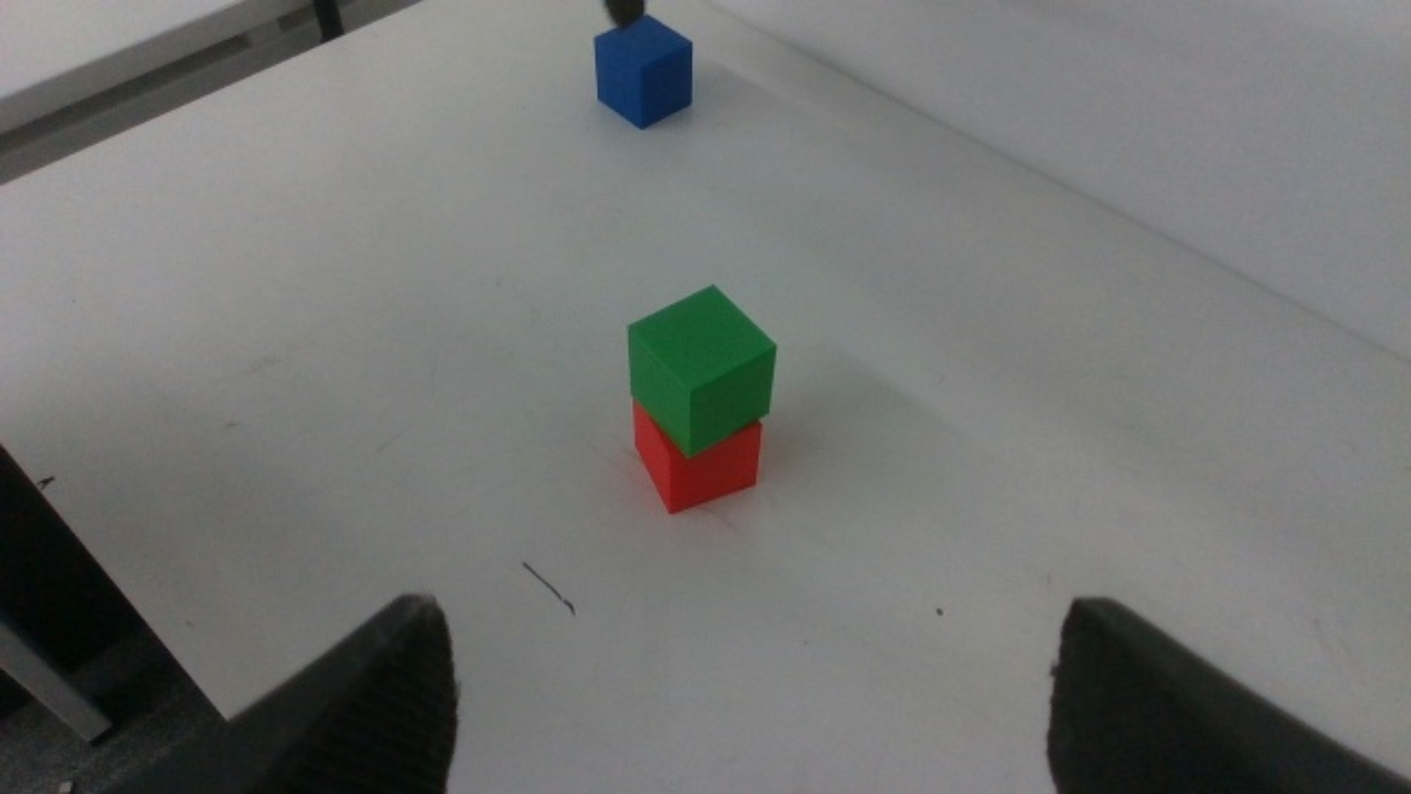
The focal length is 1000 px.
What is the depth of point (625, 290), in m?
0.62
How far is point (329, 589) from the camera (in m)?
0.48
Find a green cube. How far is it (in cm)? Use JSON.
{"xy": [704, 367], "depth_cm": 44.4}
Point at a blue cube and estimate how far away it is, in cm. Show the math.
Location: (642, 71)
Endpoints: (598, 71), (691, 71)
Size in the image = 691 - 598 = 93 px
Real size ~ 6.7 cm
Depth = focal length * real size / size in the image = 1000 * 6.7 / 93 = 72.0 cm
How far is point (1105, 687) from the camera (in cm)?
10.5
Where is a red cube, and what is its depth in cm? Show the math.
Location: (704, 462)
Endpoints: (640, 455), (758, 474)
Size in the image = sqrt((758 - 640)**2 + (474 - 455)**2) = 120 px
Real size ~ 6.2 cm
Depth = focal length * real size / size in the image = 1000 * 6.2 / 120 = 51.7 cm
